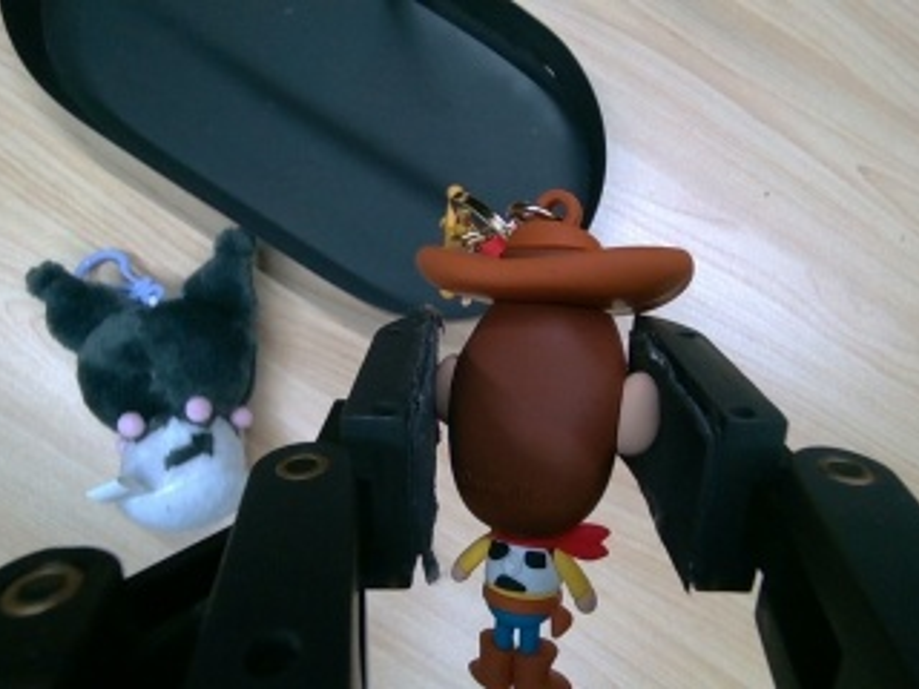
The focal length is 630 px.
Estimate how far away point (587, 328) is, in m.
0.090
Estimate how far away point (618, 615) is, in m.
0.307
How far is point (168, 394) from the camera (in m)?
0.255
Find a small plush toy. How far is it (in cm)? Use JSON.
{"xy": [162, 351], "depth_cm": 25.4}
